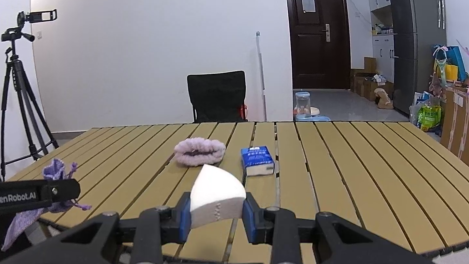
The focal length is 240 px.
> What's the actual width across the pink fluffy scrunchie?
My estimate is 5.9 centimetres.
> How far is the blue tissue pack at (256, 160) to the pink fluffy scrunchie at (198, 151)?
I'd say 12.6 centimetres.
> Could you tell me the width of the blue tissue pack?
That'd be about 5.9 centimetres.
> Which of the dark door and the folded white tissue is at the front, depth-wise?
It's the folded white tissue.
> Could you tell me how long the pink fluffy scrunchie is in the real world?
Looks like 10.6 centimetres.
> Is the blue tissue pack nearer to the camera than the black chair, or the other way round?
The blue tissue pack is closer to the camera.
